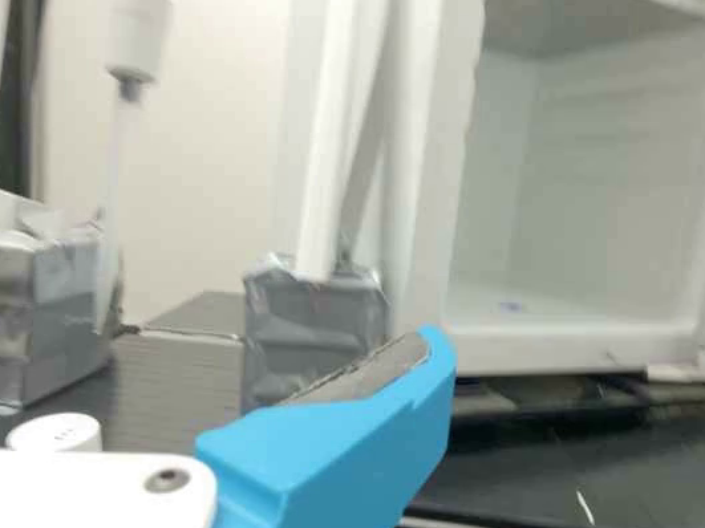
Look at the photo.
**Tell me by how much the spot at (32, 222) is farther from the camera than the spot at (270, 394). Use millimeters. No need to be exact. Return JSON.**
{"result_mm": 66}

**Give the depth of the spot at (418, 195) relative to the camera. Use millimeters. No need to be exact. Return JSON.**
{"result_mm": 391}

**Okay, the spot at (639, 24) versus the spot at (576, 78): which one's closer to the camera? Return JSON.**
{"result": "spot at (639, 24)"}

**What's the camera depth reading for the spot at (673, 275)? Use millimeters. No need to be exact. Return JSON.**
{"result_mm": 543}

**Distance from the spot at (418, 195) to the spot at (673, 275)? Use millimeters. No need to be exact. Return JSON.**
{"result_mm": 303}

**What depth would a depth sensor at the camera report for the spot at (170, 288)? Use millimeters. No need to be exact. Return JSON.**
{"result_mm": 1164}

**Estimate the distance that separates the spot at (32, 222) and the spot at (576, 78). Use millimeters. No need to be exact. Return JSON.**
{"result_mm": 585}

**I'm wondering how far the spot at (639, 24) is from the spot at (270, 394). Use millimeters. No need to be exact. Return JSON.**
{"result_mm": 495}

